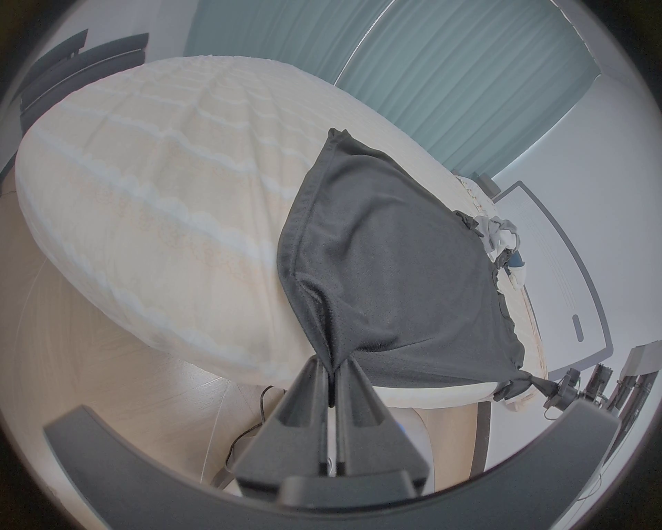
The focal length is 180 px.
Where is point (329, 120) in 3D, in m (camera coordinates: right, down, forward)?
(-0.002, -0.335, 0.345)

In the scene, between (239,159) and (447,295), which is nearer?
(239,159)

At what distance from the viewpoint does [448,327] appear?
183 mm

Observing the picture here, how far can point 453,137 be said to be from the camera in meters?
1.20

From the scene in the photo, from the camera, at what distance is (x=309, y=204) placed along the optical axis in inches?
6.33

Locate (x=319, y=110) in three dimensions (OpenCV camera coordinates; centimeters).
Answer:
(-2.6, -37.9, 35.5)

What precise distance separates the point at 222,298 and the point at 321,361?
0.07 m

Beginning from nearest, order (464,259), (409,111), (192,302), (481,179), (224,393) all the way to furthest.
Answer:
(192,302) < (464,259) < (224,393) < (409,111) < (481,179)

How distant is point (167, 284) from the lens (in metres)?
0.09

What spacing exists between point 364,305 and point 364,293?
1.1cm

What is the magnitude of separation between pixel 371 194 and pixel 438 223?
0.506 feet

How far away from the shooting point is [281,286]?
12.1cm

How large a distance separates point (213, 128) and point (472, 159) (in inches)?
83.66

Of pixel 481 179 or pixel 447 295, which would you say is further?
pixel 481 179

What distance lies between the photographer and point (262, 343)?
0.11 metres

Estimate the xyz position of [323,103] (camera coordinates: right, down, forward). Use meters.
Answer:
(-0.018, -0.481, 0.420)

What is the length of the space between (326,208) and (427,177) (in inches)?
21.38

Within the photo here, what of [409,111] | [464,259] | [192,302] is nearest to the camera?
[192,302]

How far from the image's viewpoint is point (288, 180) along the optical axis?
0.569 feet

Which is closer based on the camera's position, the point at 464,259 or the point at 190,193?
the point at 190,193

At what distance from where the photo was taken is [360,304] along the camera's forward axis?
13.9cm

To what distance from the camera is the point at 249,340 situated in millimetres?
104

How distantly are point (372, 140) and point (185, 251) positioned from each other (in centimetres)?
50.4
